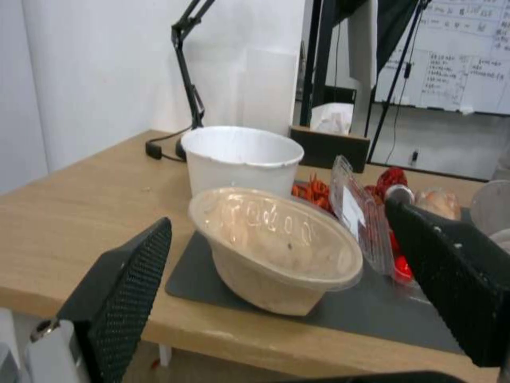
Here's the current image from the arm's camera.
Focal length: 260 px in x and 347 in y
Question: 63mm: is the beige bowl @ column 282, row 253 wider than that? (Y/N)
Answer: Y

